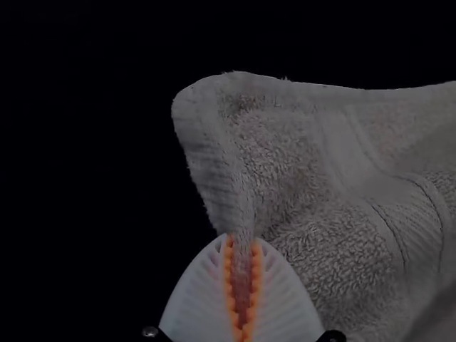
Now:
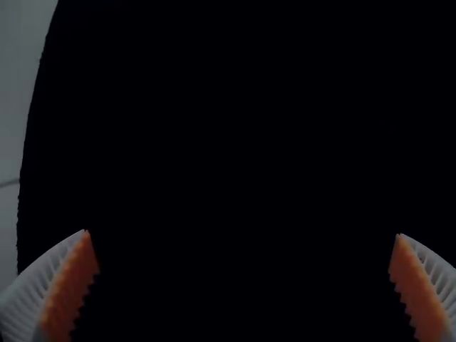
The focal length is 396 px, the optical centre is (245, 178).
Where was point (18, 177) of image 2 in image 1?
out of view
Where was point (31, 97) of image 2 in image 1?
out of view
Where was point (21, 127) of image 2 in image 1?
out of view
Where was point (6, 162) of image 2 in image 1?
out of view
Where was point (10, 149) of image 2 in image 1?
out of view
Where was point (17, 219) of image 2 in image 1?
out of view
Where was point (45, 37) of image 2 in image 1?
out of view
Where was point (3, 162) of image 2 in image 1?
out of view
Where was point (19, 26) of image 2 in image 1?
out of view
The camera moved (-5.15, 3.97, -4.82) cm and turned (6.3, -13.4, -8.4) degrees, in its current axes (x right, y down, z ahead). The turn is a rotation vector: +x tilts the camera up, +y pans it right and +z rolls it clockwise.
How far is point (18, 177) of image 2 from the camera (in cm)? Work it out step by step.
Match in image 1: out of view, so can't triangulate
Depth ≈ 28.6 cm
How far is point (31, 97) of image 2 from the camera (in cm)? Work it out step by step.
Match in image 1: out of view, so can't triangulate
Depth ≈ 31.8 cm
